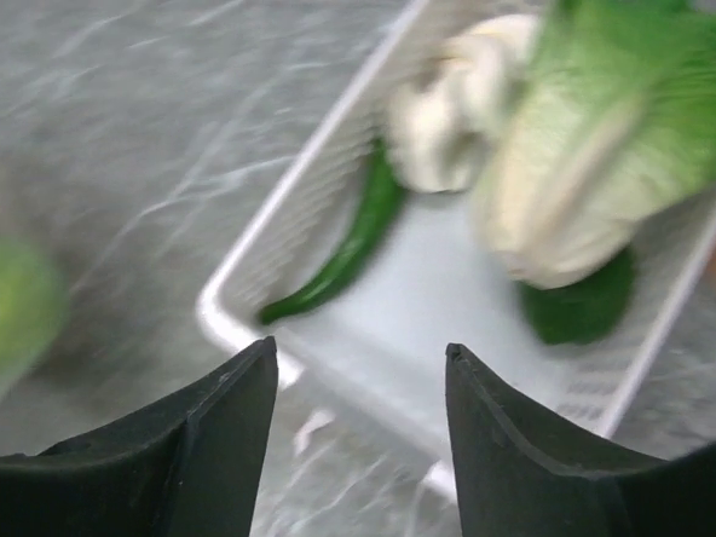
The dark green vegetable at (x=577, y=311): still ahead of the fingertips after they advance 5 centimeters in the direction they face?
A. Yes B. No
A
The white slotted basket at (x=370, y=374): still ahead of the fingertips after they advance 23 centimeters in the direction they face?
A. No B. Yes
A
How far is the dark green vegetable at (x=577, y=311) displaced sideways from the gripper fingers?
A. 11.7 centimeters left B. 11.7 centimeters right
B
